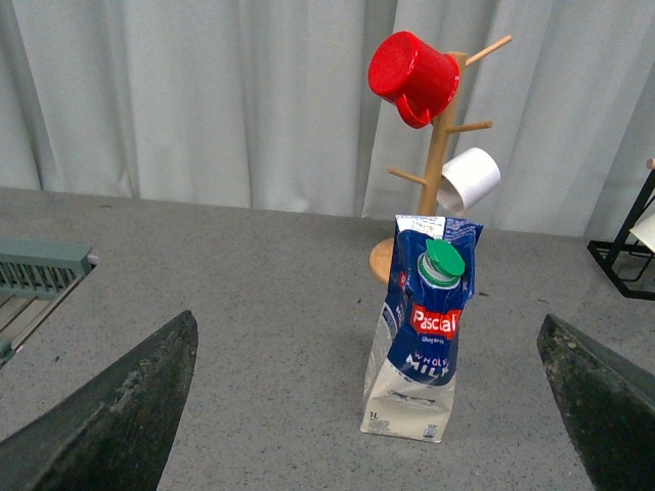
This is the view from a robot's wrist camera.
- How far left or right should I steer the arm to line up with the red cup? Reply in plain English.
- The arm's lateral step to align the jaws with the red cup is 7.5 centimeters right.
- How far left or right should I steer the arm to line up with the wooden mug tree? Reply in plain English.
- The arm's lateral step to align the jaws with the wooden mug tree is 12.8 centimeters right.
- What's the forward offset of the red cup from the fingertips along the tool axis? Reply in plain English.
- The red cup lies ahead of the gripper tips, along the gripper axis, by 35.0 centimeters.
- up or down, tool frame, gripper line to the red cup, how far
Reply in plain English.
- For the arm to point straight at the red cup, its up/down shift in the gripper's own frame is 2.0 centimeters up.
